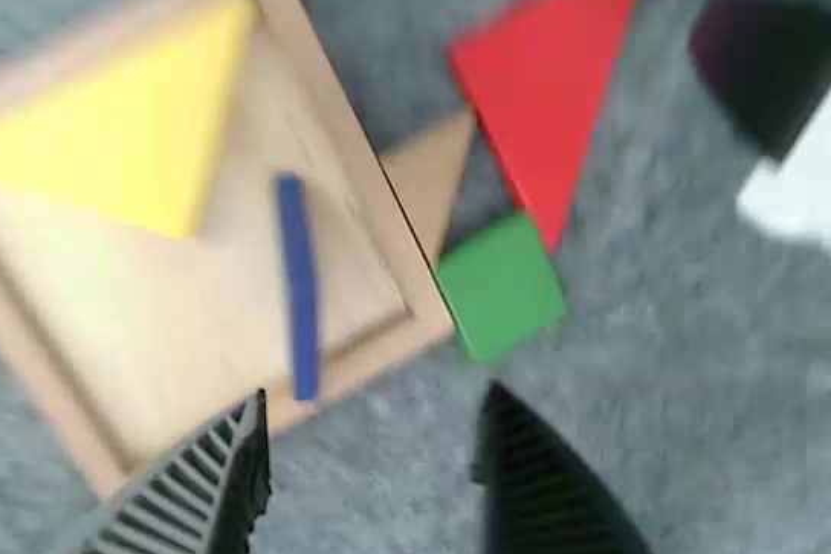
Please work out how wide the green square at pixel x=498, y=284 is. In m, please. 0.03 meters
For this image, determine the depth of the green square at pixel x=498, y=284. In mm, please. 218 millimeters
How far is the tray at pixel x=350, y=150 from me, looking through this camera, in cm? 21 centimeters
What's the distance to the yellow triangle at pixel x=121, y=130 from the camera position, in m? 0.19 meters
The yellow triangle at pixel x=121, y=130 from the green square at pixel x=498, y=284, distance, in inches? 5 inches
